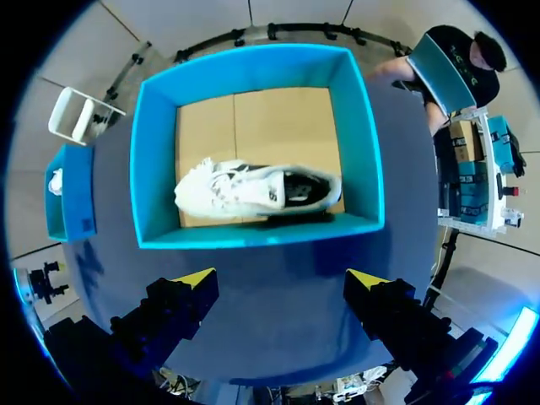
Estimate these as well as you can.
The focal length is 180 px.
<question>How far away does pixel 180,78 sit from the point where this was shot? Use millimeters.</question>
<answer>217 millimeters</answer>
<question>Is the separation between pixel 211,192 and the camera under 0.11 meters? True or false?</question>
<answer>false</answer>
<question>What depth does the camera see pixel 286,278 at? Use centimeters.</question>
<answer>36.6 centimeters</answer>
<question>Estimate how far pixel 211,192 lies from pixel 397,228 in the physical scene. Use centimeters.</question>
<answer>40.9 centimeters</answer>
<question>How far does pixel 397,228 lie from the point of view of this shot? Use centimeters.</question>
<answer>36.2 centimeters</answer>
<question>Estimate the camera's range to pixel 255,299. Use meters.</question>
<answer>0.369 meters</answer>
